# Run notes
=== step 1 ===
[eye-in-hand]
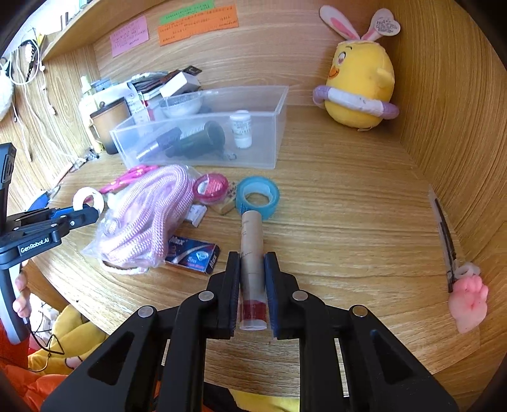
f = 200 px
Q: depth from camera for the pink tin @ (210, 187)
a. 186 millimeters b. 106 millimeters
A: a. 186 millimeters
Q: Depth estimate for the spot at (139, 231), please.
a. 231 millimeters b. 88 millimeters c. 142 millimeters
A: c. 142 millimeters
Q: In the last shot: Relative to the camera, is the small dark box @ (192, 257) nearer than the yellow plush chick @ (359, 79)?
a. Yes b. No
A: a. Yes
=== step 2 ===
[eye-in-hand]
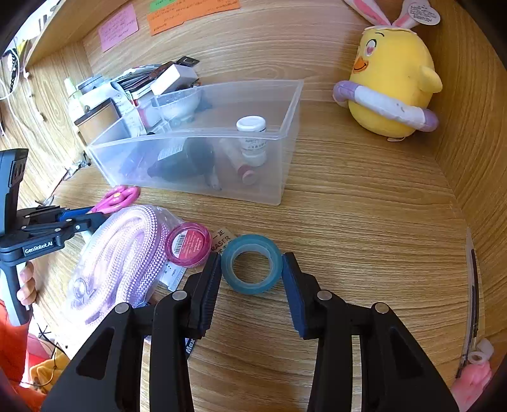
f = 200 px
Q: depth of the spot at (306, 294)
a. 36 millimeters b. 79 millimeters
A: b. 79 millimeters
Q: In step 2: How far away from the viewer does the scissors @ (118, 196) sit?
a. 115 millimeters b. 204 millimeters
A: b. 204 millimeters
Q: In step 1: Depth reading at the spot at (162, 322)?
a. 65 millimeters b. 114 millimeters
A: a. 65 millimeters
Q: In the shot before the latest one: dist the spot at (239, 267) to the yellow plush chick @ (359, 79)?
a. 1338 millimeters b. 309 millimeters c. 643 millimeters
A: b. 309 millimeters
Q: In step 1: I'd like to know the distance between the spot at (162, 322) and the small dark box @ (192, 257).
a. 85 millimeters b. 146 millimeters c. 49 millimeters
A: a. 85 millimeters
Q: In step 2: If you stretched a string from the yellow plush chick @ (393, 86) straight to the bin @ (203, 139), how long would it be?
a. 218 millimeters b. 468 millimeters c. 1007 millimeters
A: a. 218 millimeters
